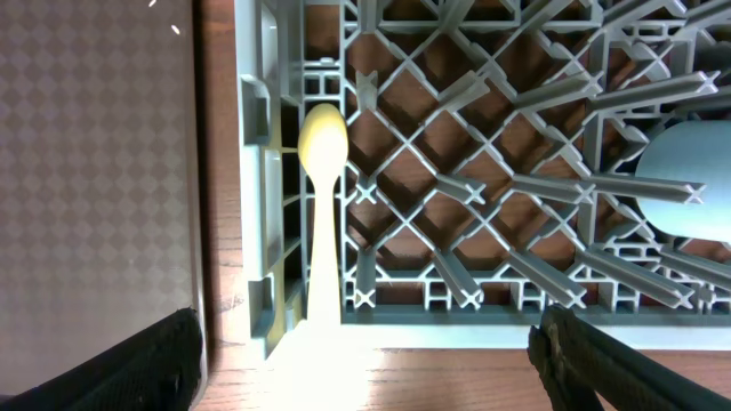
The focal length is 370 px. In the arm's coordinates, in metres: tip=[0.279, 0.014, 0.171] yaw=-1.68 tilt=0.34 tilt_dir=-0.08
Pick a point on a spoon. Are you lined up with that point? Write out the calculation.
Spoon: at (322, 217)
Spot straight below the gripper: (365, 228)
Error right in the picture ≈ -0.029 m
Error up in the picture ≈ 0.011 m
Picture right, in the arm's axes = (cos(yaw), sin(yaw)) = (cos(-1.68), sin(-1.68)) = (-0.109, -0.994)
Picture up, in the arm's axes = (-sin(yaw), cos(yaw)) = (0.994, -0.109)
Move = error right × picture right + error up × picture up = -0.029 × (-0.109, -0.994) + 0.011 × (0.994, -0.109) = (0.014, 0.028) m
Target = tip + move = (0.279, 0.014) + (0.014, 0.028) = (0.293, 0.042) m
Length of the move = √(0.014² + 0.028²) = 0.031 m
Lined up (within 0.02 m)? 0.031 ≥ 0.02, so no
